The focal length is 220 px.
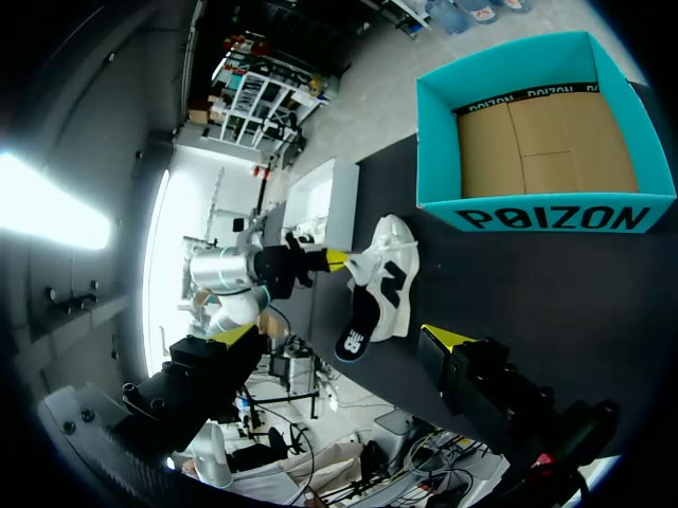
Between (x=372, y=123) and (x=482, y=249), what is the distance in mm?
2117

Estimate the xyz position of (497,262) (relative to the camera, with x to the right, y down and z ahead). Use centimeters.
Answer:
(27.7, 2.4, 32.8)

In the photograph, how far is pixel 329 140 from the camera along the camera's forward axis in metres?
2.75

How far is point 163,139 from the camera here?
337.0cm

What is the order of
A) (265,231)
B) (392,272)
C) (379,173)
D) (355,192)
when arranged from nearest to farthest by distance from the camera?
(392,272)
(379,173)
(355,192)
(265,231)

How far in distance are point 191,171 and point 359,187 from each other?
498.7cm

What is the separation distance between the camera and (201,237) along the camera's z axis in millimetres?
4133

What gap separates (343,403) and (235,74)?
437.9 cm

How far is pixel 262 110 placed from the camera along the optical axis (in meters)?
3.66

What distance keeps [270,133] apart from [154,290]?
13.283 feet

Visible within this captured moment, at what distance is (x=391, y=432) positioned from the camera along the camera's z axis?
2.826 ft

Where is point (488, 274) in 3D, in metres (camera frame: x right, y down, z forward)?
(0.265, 0.045, 0.338)

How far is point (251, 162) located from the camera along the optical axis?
4664 mm

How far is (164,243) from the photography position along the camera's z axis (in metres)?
3.66

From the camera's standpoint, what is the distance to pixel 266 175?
486.4cm

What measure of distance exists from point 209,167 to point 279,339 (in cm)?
410.2

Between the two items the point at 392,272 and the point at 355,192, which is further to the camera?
the point at 355,192

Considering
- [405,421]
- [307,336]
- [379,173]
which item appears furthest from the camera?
[405,421]

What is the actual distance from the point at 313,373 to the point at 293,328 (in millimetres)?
1377

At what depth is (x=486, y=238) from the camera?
35.1cm

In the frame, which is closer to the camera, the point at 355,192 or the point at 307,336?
the point at 355,192

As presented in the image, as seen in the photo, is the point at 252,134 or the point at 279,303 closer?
the point at 279,303

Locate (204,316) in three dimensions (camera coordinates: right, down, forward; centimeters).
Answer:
(-111.3, 55.1, 153.8)
